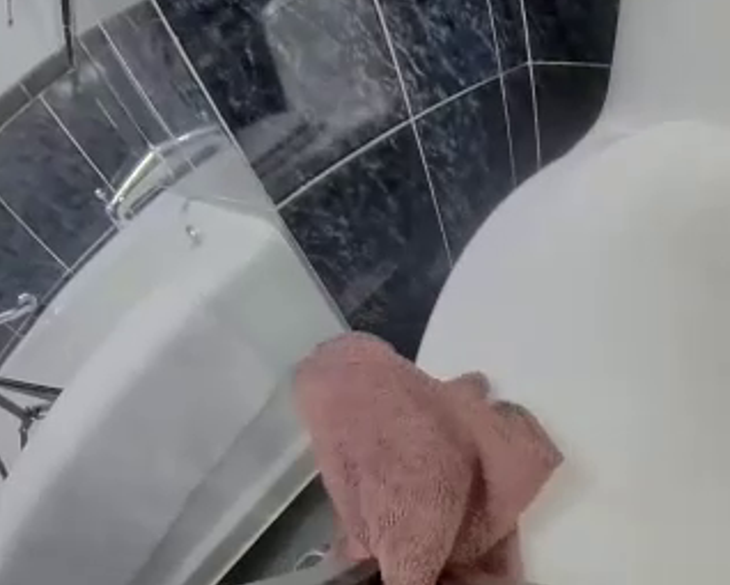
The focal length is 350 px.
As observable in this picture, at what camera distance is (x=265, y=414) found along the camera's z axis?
48.3cm

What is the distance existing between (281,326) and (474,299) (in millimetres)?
329

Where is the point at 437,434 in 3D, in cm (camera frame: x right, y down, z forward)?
(2.3, 4.5, 10.2)

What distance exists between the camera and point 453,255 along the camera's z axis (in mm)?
629

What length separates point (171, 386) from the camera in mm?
390

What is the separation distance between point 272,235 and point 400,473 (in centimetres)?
37.9

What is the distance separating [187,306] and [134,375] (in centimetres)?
10.1

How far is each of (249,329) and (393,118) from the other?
330mm

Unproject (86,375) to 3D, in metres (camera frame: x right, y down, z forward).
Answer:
(-0.370, 0.086, 0.393)

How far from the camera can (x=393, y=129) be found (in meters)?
0.465

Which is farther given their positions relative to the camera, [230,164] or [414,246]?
[414,246]

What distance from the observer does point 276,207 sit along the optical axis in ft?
1.310

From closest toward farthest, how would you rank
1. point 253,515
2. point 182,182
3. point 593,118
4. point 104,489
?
point 104,489 → point 253,515 → point 593,118 → point 182,182

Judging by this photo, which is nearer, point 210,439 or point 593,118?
point 210,439

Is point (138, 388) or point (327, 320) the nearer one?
point (138, 388)

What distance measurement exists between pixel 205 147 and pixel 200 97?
108 millimetres

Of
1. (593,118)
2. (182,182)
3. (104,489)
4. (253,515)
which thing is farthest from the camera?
(182,182)

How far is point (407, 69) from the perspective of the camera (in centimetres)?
44.5

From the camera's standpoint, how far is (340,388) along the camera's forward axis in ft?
0.385

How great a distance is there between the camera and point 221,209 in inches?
23.22

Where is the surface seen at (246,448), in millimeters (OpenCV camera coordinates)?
(-184, 226, 477)

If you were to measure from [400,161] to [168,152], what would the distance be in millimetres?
422

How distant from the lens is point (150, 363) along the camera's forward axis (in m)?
0.375
